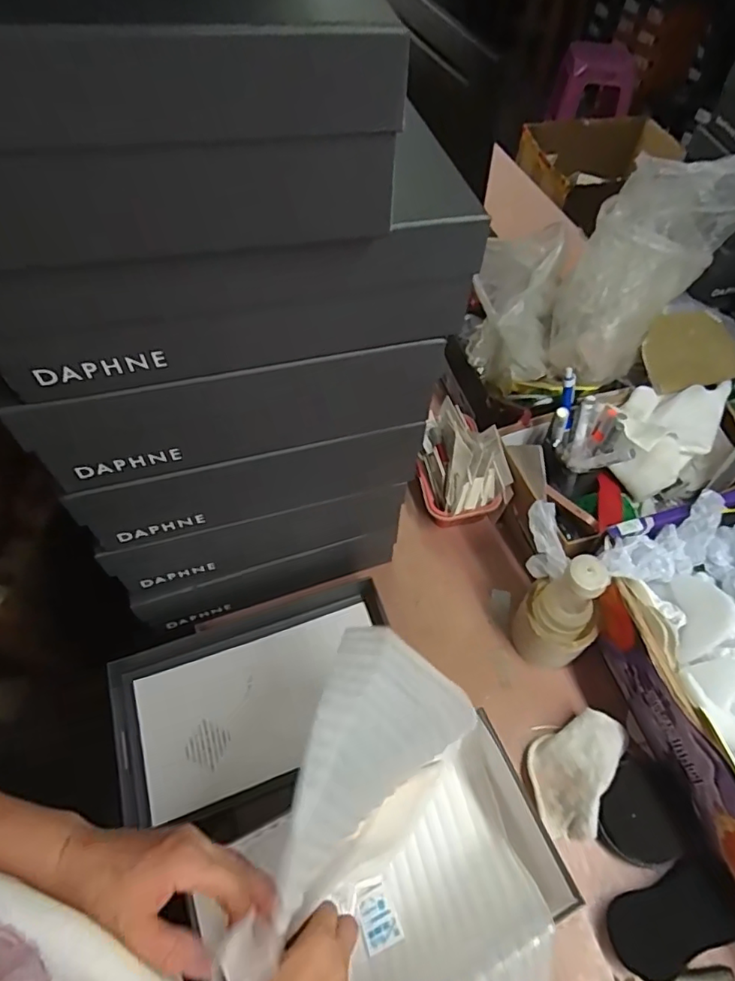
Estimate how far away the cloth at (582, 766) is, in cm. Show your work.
Opposite edges: (586, 708), (586, 842)
Physical span: about 14.1 cm
Span in the image = 842 - 708 = 134 px
Focal length: about 560 px
Distance = focal length * physical span / span in the image = 560 * 14.1 / 134 = 58.9 cm
